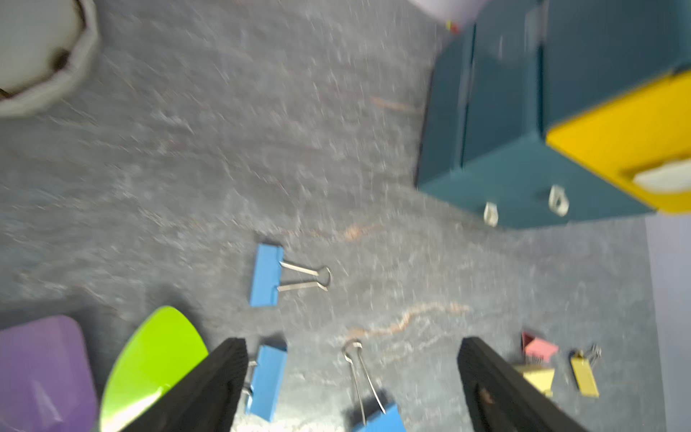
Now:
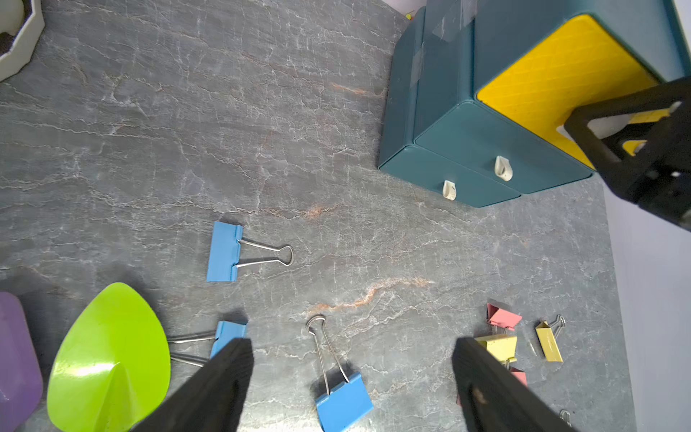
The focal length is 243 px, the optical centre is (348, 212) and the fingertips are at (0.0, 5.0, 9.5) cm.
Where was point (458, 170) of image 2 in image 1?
[506, 197]
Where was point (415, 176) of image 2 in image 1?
[456, 198]
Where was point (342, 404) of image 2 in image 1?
out of view
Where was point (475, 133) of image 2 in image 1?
[533, 165]
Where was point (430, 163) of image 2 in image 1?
[477, 188]
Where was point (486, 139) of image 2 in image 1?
[543, 171]
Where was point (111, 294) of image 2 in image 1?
[160, 316]
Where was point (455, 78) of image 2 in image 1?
[517, 109]
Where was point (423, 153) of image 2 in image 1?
[472, 179]
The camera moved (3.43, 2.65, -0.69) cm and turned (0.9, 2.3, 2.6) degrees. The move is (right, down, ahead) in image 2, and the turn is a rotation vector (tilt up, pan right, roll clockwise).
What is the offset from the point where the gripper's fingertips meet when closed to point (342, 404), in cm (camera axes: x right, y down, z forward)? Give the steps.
In image 1: out of view, so can't triangulate
Depth by eye ≈ 23.8 cm
Right of the camera ≈ -0.6 cm
Down from the camera ≈ 17.7 cm
Offset = (right, down, depth) - fingertips = (-0.6, 17.7, 23.8) - (0.0, 5.0, 9.5) = (-0.6, 12.7, 14.3) cm
Would closing now pinch that exact spot? no
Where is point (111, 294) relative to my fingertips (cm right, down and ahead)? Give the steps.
In image 1: (160, 316)
Lens distortion: small
Corrected for the turn = (160, 316) rotated by (-0.9, -2.3, -2.6) degrees = (148, 333)
Disparity in y = 333 - 294 = 39 px
Pixels from centre = 333 - 212 = 121 px
Depth = (focal length × move down - pixels from centre × move ahead) / disparity = (243 × 2.65 - 121 × (-0.69)) / 39 = (643.95 - (-83.49)) / 39 = 727.44 / 39 = 18.7 cm
Right of the camera ≈ -18.3 cm
Down from the camera ≈ 5.9 cm
Offset = (right, down, depth) - fingertips = (-18.3, 5.9, 18.7) - (0.0, 5.0, 9.5) = (-18.3, 0.9, 9.2) cm
Would closing now pinch that exact spot? no
